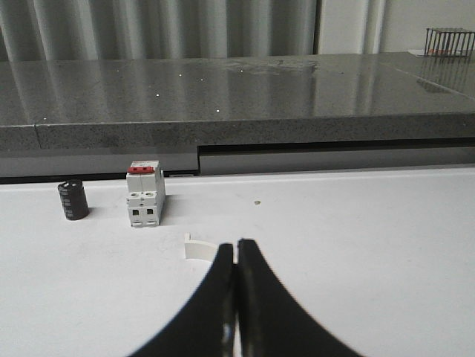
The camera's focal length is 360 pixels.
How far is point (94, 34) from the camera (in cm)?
101.9
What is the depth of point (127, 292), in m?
0.366
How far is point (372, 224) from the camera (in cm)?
46.4
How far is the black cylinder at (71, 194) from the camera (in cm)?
47.7
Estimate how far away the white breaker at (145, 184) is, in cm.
46.1
